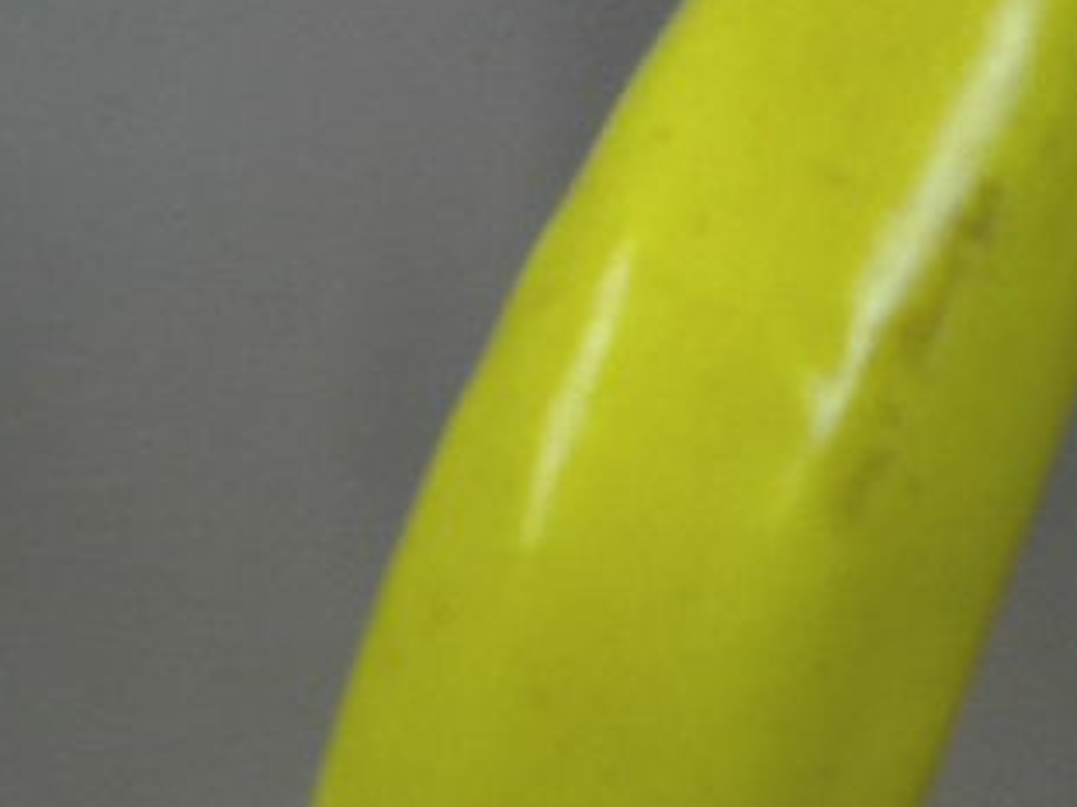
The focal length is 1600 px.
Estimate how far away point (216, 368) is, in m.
0.426
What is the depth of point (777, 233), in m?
0.109
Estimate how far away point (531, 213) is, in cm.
38.9
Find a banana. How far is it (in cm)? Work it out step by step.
Location: (694, 580)
Edges: (497, 329), (1028, 522)
Size in the image = √((1028 − 497)² + (522 − 329)²) = 565 px
Actual size ≈ 4.0 cm
Depth = focal length × actual size ÷ size in the image = 1600 × 4.0 ÷ 565 = 11.3 cm
